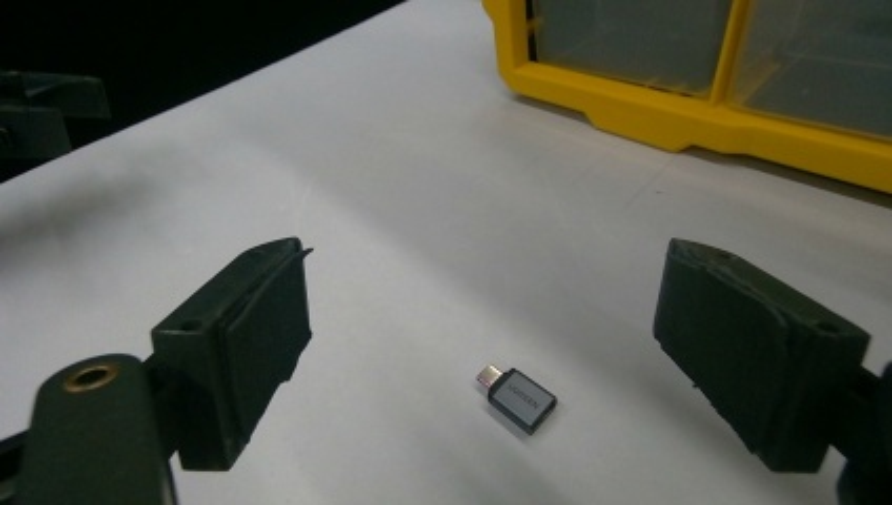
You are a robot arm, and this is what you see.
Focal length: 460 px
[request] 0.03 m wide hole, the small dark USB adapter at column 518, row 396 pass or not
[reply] yes
